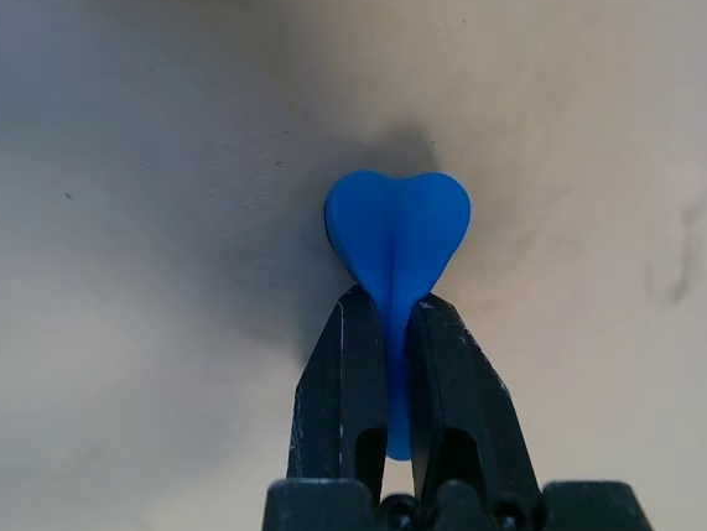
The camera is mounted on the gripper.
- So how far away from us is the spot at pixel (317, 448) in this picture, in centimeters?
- The spot at pixel (317, 448) appears at a camera distance of 7.4 centimeters.
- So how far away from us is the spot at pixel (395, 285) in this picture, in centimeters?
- The spot at pixel (395, 285) appears at a camera distance of 11.0 centimeters.
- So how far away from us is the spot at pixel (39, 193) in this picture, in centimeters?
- The spot at pixel (39, 193) appears at a camera distance of 10.7 centimeters.
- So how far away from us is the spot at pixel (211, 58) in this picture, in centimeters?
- The spot at pixel (211, 58) appears at a camera distance of 10.6 centimeters.
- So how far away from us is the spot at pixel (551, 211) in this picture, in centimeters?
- The spot at pixel (551, 211) appears at a camera distance of 13.7 centimeters.
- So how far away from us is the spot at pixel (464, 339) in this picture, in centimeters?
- The spot at pixel (464, 339) appears at a camera distance of 9.6 centimeters.
